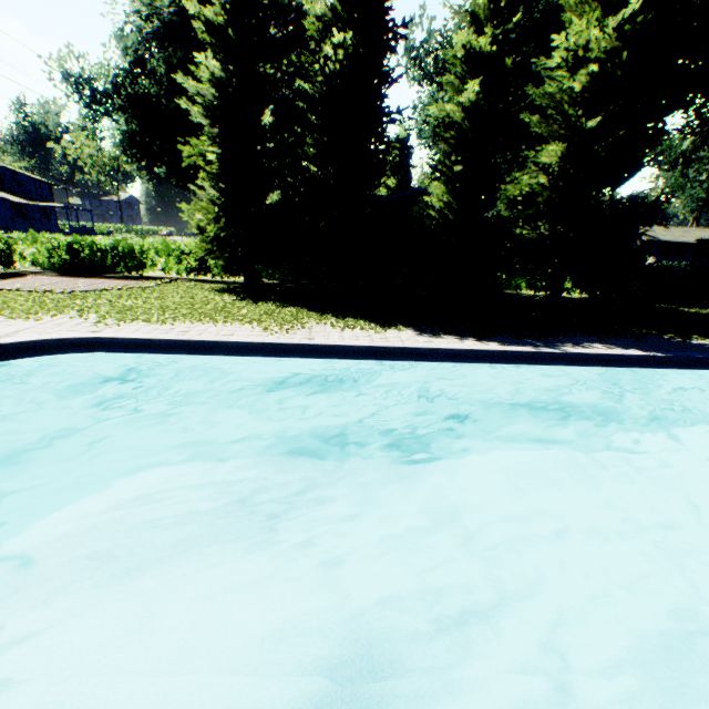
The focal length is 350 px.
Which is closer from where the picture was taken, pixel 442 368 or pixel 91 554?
pixel 91 554

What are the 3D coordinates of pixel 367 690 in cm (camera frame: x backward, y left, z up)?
(-416, -15, -395)

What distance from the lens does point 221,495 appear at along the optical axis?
24.0 ft

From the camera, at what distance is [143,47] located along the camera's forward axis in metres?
21.8

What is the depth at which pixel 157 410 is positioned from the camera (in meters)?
8.63

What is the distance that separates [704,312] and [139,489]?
23.1 metres

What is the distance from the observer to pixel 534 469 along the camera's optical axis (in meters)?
8.13

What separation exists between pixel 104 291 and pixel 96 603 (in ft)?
37.6

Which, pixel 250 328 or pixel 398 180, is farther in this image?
pixel 398 180

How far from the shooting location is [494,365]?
8898 millimetres

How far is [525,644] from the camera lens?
4.64 meters

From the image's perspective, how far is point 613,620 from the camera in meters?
4.92

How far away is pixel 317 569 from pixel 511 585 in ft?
9.85

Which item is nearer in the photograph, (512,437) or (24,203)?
(512,437)

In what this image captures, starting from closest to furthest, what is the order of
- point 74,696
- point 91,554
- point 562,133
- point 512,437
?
point 74,696
point 91,554
point 512,437
point 562,133

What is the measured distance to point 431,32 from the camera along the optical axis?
2366 cm

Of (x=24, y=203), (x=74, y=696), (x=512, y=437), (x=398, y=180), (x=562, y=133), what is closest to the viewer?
(x=74, y=696)

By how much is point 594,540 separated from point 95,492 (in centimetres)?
970

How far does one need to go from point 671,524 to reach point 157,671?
8.61 meters

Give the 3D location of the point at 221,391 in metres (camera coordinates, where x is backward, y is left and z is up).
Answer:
(-8.60, 3.24, -0.90)

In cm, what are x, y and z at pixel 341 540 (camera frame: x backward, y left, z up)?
(-623, 22, -326)

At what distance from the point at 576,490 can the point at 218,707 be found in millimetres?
7191

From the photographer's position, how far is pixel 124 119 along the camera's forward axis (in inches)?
1105
